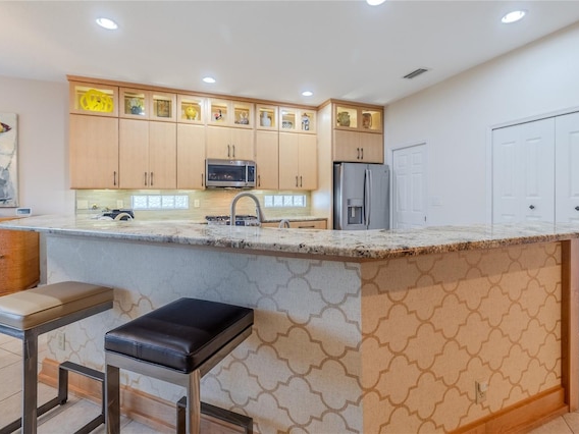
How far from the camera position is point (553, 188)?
2.85 m

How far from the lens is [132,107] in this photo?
4.17 metres

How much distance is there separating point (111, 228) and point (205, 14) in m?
2.00

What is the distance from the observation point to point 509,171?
3.23 m

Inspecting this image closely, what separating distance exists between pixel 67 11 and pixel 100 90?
62.3 inches

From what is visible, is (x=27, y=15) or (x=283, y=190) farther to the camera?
(x=283, y=190)

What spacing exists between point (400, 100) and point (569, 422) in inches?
160

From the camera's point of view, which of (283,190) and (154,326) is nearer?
(154,326)

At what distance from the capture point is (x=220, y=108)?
466 centimetres

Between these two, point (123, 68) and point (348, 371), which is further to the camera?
point (123, 68)

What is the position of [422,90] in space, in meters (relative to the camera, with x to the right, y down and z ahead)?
(1.73, -1.65, 4.22)

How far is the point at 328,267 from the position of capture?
3.81 feet

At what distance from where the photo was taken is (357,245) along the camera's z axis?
932 mm

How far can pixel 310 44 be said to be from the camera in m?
3.05

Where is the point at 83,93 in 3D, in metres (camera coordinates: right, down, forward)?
(-2.46, -1.48, 3.98)

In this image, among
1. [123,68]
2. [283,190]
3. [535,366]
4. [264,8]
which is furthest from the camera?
[283,190]

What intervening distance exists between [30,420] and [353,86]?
4.16 meters

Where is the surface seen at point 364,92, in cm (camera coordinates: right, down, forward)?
(100, -166, 434)

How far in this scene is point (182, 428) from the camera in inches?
55.0

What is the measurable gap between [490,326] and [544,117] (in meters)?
2.45

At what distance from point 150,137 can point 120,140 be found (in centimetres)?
34

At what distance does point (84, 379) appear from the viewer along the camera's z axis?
6.00ft

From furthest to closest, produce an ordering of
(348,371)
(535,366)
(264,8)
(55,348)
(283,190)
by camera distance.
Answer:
(283,190), (264,8), (55,348), (535,366), (348,371)
